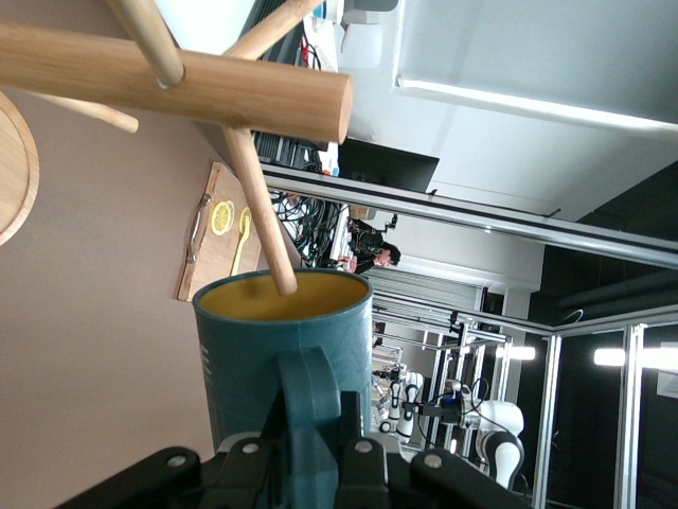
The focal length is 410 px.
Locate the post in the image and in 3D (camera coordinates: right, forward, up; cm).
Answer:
(190, 86), at (-5.3, 14.3, 6.0)

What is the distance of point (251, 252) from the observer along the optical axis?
3.051ft

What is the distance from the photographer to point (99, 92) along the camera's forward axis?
5.97 inches

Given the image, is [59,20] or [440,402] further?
[440,402]

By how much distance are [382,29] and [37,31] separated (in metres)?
2.744

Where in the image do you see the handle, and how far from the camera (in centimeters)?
(310, 407), 13.7 centimeters

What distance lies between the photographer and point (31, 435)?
411 mm

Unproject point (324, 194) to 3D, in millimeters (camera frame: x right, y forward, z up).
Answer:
(-34, 791, 124)

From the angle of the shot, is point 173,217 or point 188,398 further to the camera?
point 188,398

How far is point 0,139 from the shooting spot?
0.315 metres

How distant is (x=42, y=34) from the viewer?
149 millimetres

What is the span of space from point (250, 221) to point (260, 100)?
0.755 m

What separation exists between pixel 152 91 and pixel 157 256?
0.480 m

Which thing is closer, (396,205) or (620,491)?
(396,205)

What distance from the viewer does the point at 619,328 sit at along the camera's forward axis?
1.389 m

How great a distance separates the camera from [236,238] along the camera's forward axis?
82.4 cm

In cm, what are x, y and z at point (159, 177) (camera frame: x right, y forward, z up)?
(-24.5, 54.8, 10.9)

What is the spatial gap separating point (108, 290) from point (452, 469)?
0.491 meters

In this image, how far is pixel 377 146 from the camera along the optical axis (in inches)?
48.80
